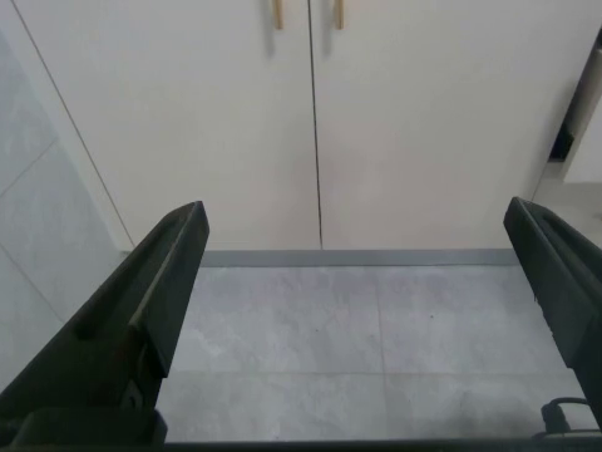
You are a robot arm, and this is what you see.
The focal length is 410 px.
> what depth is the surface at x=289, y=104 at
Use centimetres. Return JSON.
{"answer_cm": 68.7}
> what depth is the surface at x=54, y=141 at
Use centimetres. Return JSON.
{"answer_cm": 73.6}
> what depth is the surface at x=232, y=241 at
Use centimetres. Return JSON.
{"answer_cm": 90.9}
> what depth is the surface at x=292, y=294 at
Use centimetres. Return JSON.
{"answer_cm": 99.0}
